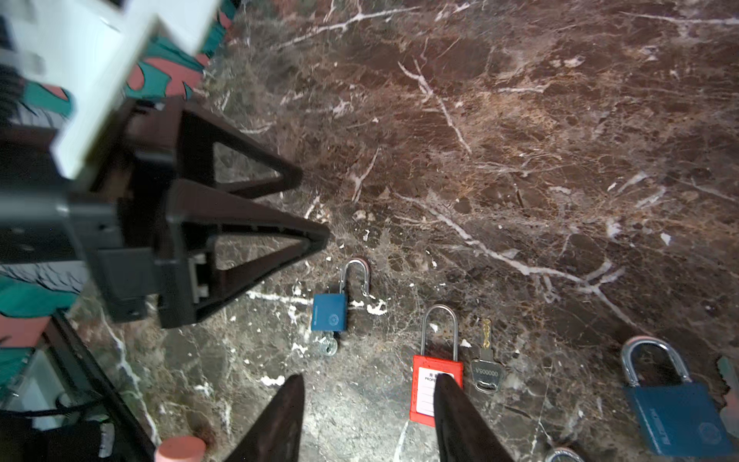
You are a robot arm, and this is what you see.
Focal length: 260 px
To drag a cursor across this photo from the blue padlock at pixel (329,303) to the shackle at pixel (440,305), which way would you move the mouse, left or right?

right

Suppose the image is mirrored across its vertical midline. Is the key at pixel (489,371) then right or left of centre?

left

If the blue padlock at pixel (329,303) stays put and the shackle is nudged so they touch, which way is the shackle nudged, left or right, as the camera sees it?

left

